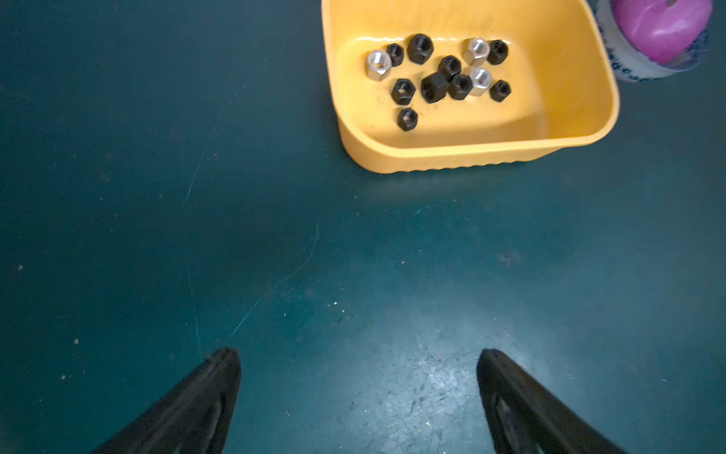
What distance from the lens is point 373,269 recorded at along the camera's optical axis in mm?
222

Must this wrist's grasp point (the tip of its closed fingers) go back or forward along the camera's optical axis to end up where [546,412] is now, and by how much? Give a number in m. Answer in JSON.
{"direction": "back", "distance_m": 0.030}

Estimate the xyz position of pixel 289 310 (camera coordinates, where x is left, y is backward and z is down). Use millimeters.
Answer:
(56, -206, 68)

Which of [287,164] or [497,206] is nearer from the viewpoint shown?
[287,164]

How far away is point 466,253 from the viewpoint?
23.7 centimetres

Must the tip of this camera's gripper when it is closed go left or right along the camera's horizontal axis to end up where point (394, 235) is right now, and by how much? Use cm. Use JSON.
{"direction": "right", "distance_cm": 3.2}

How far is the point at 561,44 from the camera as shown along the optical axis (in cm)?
24.4

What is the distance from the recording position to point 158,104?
224mm

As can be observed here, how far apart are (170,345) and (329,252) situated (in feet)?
0.440

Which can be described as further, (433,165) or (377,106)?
(377,106)

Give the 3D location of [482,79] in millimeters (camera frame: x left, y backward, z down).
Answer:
(-129, -265, -138)

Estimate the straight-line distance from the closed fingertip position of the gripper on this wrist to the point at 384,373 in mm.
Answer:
132

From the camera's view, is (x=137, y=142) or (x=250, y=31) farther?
(x=250, y=31)

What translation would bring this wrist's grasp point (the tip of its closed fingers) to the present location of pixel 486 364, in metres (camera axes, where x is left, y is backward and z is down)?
(-0.046, 0.004, -0.002)

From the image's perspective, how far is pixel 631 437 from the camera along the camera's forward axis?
225mm

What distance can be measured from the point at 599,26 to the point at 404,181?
248 mm

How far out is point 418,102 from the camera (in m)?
0.257

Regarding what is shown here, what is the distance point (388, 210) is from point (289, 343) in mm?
133

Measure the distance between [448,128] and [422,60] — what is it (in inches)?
2.79

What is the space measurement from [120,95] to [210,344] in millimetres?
214

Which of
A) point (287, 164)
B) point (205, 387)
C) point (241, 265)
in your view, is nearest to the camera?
point (205, 387)

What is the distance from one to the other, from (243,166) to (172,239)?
0.258 feet

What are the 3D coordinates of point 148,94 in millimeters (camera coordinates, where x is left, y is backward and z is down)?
(187, -224, -104)

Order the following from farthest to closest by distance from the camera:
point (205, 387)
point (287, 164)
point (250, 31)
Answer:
point (250, 31) > point (287, 164) > point (205, 387)

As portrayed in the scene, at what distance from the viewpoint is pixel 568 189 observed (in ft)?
0.869

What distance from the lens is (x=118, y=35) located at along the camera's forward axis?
0.231 m

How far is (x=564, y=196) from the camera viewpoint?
0.263m
